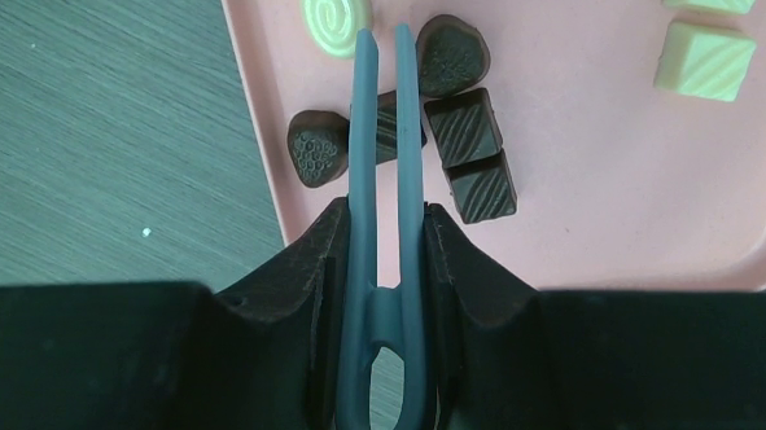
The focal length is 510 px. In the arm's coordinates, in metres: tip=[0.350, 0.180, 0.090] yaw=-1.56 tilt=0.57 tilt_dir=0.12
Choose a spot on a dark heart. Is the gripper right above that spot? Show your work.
Dark heart: pixel (450, 56)
Where the gripper would land: (390, 210)
Gap right in the image ≈ 0.017 m
Gap up in the image ≈ 0.039 m
Image right, in the arm's axes = (cos(yaw), sin(yaw)) = (cos(-1.56), sin(-1.56)) = (0.011, -1.000)
Image up, in the arm's axes = (-sin(yaw), cos(yaw)) = (1.000, 0.011)
Move = gap right × image right + gap up × image up = 0.017 × (0.011, -1.000) + 0.039 × (1.000, 0.011) = (0.039, -0.017) m
Target = tip + move = (0.350, 0.180) + (0.039, -0.017) = (0.389, 0.163) m
Distance to move = √(0.039² + (-0.017)²) = 0.043 m
Lined up (within 0.02 m)? 0.043 ≥ 0.02, so no
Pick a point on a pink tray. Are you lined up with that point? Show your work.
Pink tray: pixel (592, 191)
Where the gripper would land: (390, 210)
Gap right in the image ≈ 0.082 m
Gap up in the image ≈ -0.020 m, ignoring height (the point only appears above the landing spot because of the viewpoint)
Image right, in the arm's axes = (cos(yaw), sin(yaw)) = (cos(-1.56), sin(-1.56)) = (0.011, -1.000)
Image up, in the arm's axes = (-sin(yaw), cos(yaw)) = (1.000, 0.011)
Move = gap right × image right + gap up × image up = 0.082 × (0.011, -1.000) + (-0.020) × (1.000, 0.011) = (-0.019, -0.082) m
Target = tip + move = (0.350, 0.180) + (-0.019, -0.082) = (0.331, 0.098) m
Distance to move = √((-0.019)² + (-0.082)²) = 0.084 m
Lined up (within 0.02 m)? 0.084 ≥ 0.02, so no
